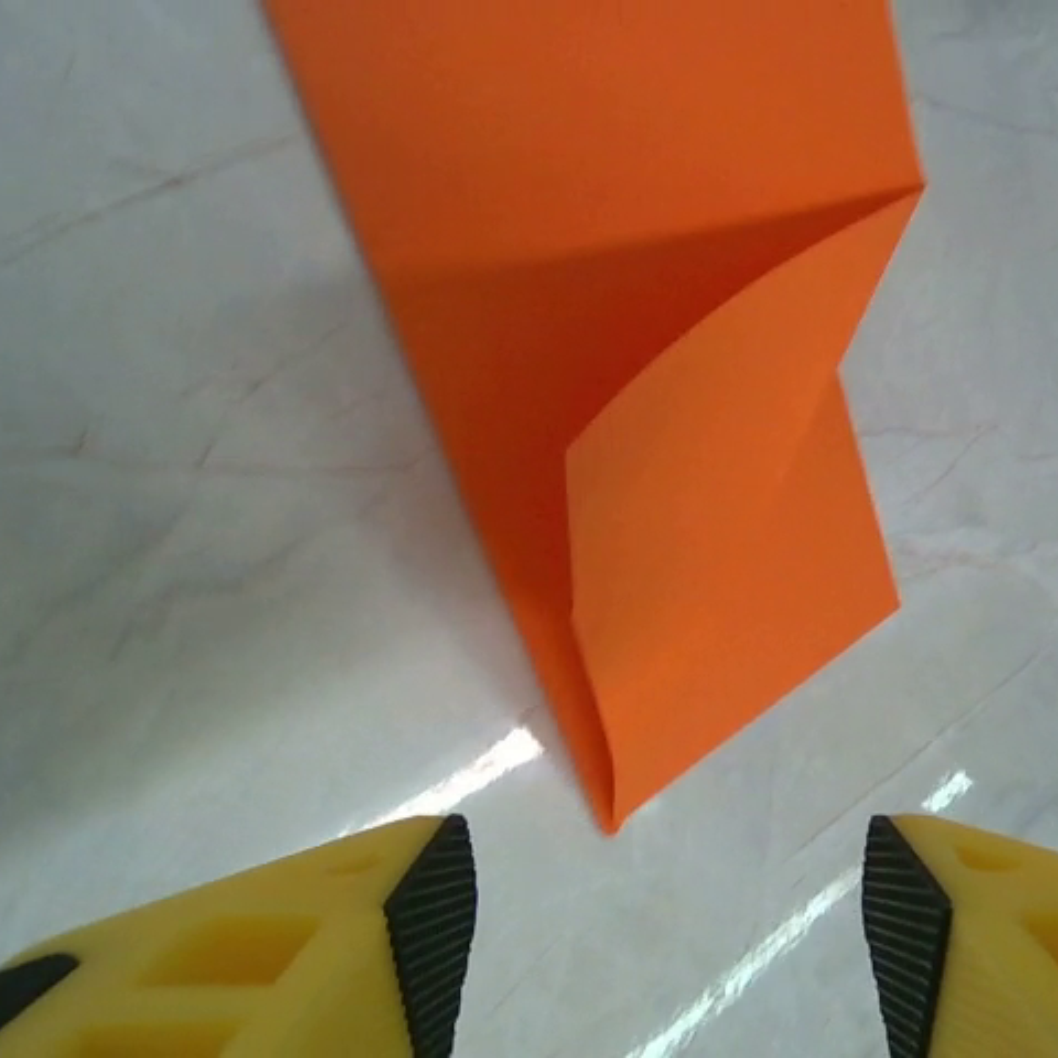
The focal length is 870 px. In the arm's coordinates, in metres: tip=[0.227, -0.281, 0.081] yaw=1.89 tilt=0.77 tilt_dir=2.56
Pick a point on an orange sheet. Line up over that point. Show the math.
Orange sheet: pixel (631, 210)
Where the gripper would land: (431, 741)
Offset right in the image ~ 0.039 m
Offset up in the image ~ 0.095 m
Image right, in the arm's axes = (cos(yaw), sin(yaw)) = (cos(1.89), sin(1.89)) = (-0.314, 0.949)
Image up, in the arm's axes = (-sin(yaw), cos(yaw)) = (-0.949, -0.314)
Move = offset right * image right + offset up * image up = 0.039 * (-0.314, 0.949) + 0.095 * (-0.949, -0.314) = (-0.102, 0.007) m
New position = tip + move = (0.227, -0.281) + (-0.102, 0.007) = (0.125, -0.274) m
Length of the move = sqrt((-0.102)**2 + 0.007**2) = 0.102 m
Lined up before moving (within 0.02 m)? 0.102 >= 0.02, so no
